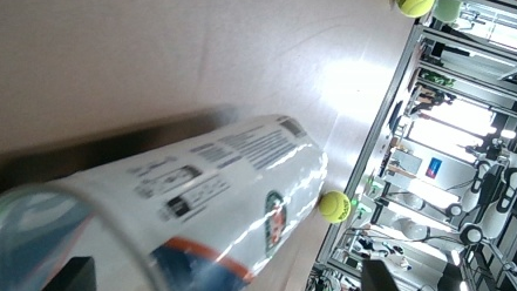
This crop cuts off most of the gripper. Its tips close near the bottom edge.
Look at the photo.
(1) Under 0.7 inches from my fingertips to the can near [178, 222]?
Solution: No.
